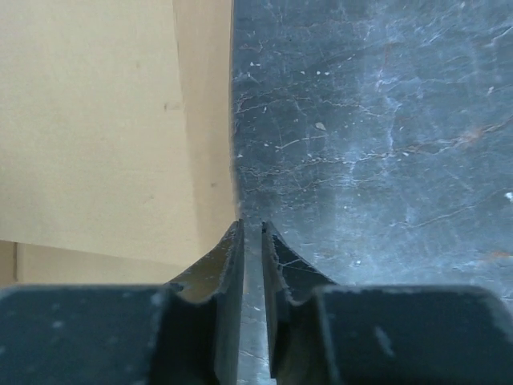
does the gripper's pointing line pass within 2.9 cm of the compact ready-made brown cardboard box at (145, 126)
No.

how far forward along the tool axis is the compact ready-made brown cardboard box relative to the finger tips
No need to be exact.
About 8 cm along the axis.

